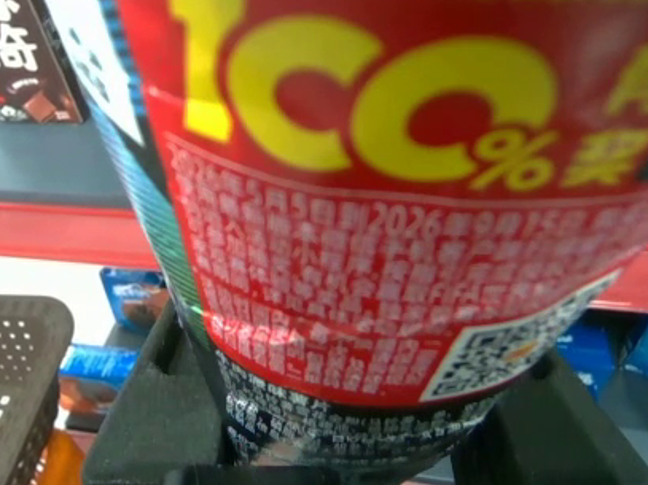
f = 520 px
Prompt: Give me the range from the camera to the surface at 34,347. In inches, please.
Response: approx. 14 inches

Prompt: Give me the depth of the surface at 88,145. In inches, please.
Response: approx. 14 inches

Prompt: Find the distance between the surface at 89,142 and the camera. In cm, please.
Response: approx. 36 centimeters

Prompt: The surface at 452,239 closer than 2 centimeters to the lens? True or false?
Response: false

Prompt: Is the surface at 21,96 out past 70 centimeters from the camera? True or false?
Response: false

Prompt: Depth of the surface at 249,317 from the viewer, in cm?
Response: approx. 6 centimeters

